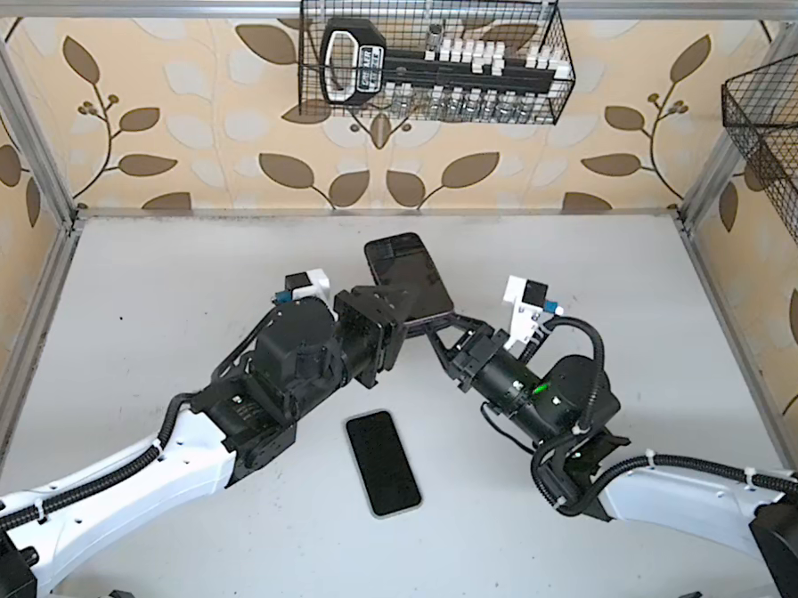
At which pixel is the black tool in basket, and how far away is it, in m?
(356, 67), 0.853 m
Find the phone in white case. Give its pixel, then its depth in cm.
(385, 468), 90.3 cm
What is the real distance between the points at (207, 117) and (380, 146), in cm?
30.1
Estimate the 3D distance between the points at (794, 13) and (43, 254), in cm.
127.9
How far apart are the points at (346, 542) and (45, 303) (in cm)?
66.9
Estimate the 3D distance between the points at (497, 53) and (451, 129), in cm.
29.4
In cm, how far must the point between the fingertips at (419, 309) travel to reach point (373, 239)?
11.5
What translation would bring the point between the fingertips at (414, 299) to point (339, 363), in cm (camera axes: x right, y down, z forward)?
-8.5, 6.0, -10.0
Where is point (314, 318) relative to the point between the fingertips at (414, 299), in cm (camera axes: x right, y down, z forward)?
-10.7, 1.2, -16.4
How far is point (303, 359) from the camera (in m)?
0.57
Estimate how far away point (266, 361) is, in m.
0.57
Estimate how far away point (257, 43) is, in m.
0.99
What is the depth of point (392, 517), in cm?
87.0
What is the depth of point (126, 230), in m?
1.22
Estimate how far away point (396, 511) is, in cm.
87.3
